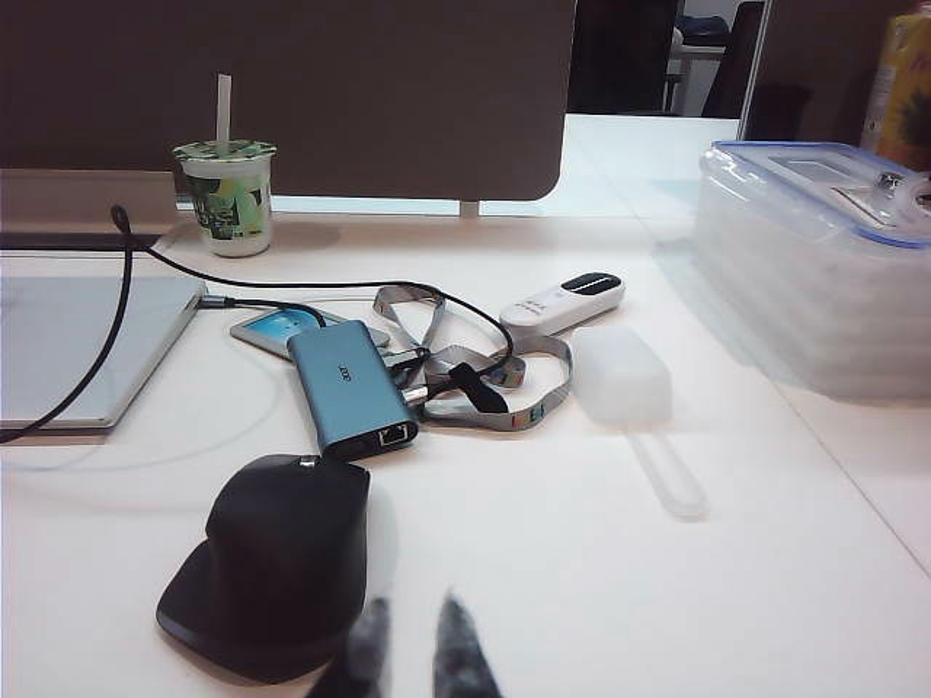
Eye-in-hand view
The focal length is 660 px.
- TCP approach offset of the mouse at pixel [278, 566] (centimetres): 11.0
- the mouse at pixel [278, 566] side relative to gripper (left/right): left
